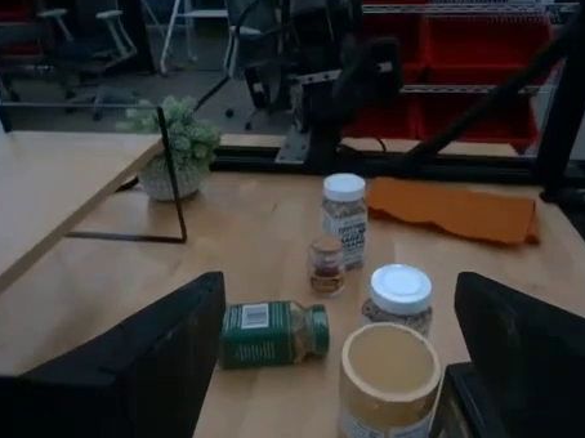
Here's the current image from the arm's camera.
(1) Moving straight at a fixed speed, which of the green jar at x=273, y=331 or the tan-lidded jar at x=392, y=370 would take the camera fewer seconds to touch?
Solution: The tan-lidded jar
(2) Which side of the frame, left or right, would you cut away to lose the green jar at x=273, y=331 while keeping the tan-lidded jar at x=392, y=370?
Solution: Left
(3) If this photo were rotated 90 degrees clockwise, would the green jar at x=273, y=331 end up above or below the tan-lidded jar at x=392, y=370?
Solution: Above
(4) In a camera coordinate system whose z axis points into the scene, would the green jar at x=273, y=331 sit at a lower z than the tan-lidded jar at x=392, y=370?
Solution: No
